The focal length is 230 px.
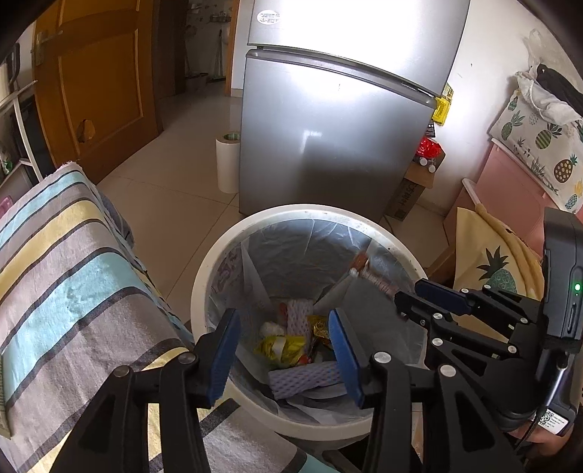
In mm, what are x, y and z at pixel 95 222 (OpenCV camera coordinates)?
(-192, -18, 165)

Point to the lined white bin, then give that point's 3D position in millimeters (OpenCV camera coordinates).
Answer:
[213,261], at (-71, 23, 201)

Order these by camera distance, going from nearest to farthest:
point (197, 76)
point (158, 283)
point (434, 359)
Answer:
point (434, 359), point (158, 283), point (197, 76)

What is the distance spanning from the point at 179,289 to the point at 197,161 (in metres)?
0.772

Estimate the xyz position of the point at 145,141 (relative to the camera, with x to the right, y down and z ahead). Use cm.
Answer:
(-95.1, -65.1, 120.2)

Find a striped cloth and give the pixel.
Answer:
(64, 276)

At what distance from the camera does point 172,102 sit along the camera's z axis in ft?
6.224

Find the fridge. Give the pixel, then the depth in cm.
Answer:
(326, 123), 52.2 cm

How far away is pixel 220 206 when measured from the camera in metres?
0.922

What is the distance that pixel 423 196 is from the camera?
1.125 meters

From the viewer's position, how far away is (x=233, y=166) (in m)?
0.878

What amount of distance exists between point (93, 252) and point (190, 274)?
0.592 metres

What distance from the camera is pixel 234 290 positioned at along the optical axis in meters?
0.259

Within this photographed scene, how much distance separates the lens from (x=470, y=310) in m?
0.132

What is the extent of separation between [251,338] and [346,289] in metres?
0.149

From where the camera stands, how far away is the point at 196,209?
89.1cm

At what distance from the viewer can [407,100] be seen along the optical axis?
0.415 meters

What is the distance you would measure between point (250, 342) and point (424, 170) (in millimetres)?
898

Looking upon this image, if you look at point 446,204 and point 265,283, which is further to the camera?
point 446,204

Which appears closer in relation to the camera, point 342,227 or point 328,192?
point 342,227
